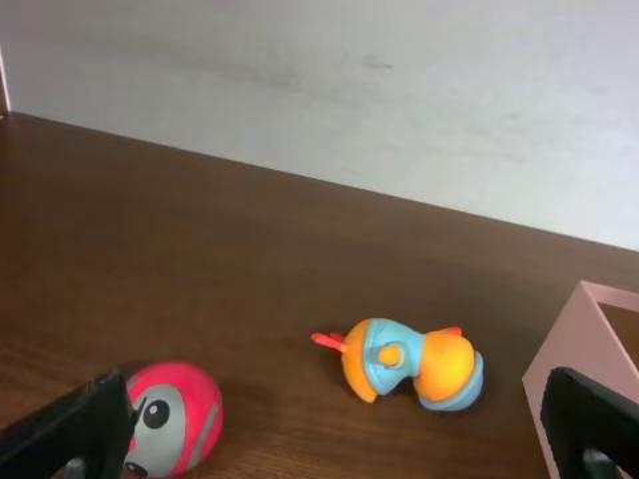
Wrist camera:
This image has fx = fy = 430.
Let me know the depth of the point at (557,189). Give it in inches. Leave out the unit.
22.5
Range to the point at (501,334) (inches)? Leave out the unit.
15.3
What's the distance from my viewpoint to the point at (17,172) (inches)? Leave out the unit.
20.3
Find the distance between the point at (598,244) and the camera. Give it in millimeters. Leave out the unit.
587
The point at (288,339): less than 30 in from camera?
Yep.
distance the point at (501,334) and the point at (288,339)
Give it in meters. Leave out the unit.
0.197
